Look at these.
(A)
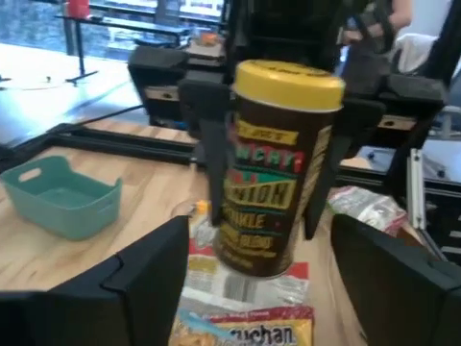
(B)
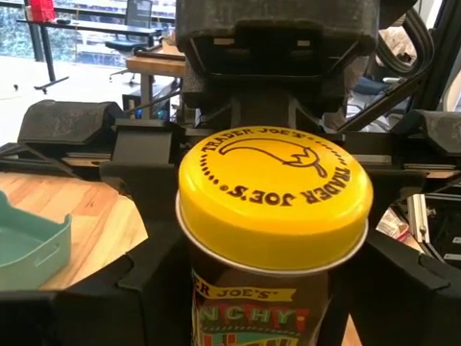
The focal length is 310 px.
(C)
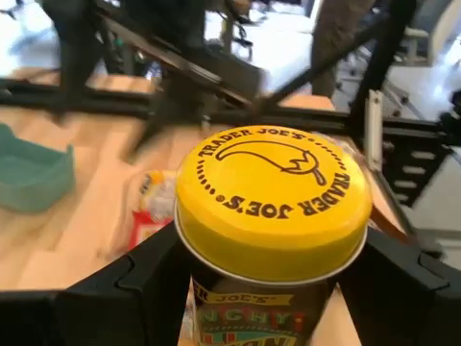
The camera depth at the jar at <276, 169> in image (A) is 0.14 meters.
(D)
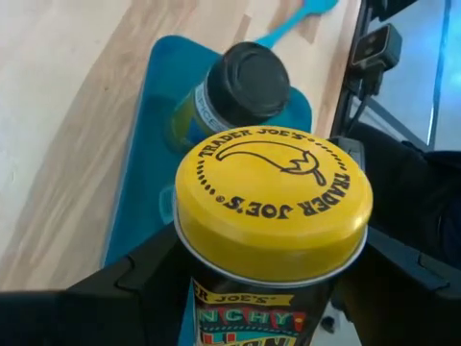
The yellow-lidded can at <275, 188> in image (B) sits 0.07 meters from the camera.
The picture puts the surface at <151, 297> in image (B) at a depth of 0.06 meters.
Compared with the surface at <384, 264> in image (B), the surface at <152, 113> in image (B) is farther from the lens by 1.81 meters.
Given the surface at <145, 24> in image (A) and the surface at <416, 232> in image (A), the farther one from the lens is the surface at <145, 24> in image (A).
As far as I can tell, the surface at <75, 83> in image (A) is 4.06 meters from the camera.
